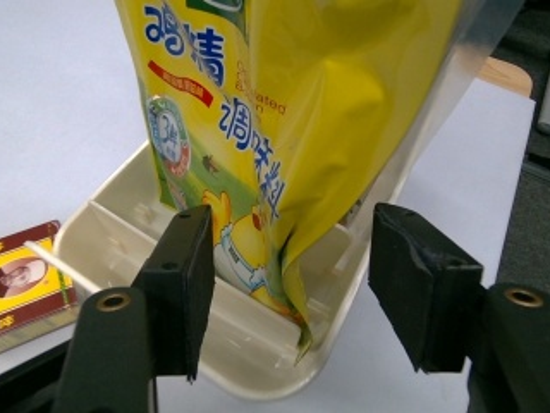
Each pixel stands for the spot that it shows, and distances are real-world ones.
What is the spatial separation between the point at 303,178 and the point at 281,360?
0.457 ft

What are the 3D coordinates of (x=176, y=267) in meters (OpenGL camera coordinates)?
(-0.020, -0.012, -0.074)

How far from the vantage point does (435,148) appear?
31.9 cm

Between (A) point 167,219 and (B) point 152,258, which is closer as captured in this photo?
(B) point 152,258

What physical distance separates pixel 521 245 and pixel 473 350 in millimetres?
1210

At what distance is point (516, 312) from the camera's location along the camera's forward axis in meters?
0.064

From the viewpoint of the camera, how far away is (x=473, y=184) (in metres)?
0.302

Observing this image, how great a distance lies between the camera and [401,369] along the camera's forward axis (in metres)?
0.223

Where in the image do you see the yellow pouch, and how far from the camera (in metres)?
(301, 112), 0.099 metres

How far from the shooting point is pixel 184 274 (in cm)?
7.2

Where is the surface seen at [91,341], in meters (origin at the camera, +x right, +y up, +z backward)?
(-0.028, -0.021, -0.056)

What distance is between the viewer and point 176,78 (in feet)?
0.522

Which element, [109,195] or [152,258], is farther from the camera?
[109,195]

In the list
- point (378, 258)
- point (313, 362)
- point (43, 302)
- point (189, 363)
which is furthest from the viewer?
point (43, 302)

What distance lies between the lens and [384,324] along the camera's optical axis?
0.236 m

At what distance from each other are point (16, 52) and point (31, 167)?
0.143 meters

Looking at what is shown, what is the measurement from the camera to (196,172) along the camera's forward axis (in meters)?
0.173

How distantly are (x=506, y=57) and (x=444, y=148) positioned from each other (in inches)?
60.06
